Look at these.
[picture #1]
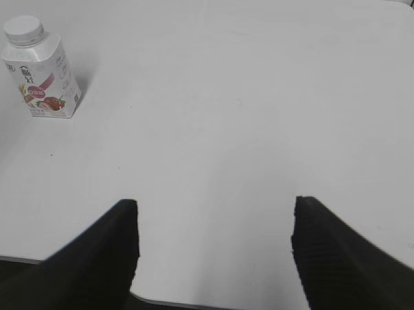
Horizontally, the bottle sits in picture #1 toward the left.
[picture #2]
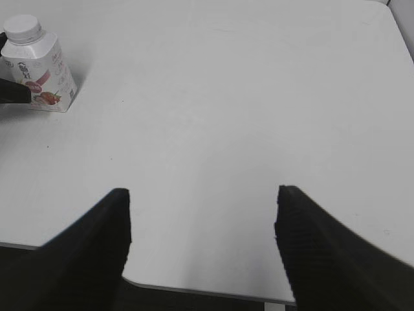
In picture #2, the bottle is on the left.
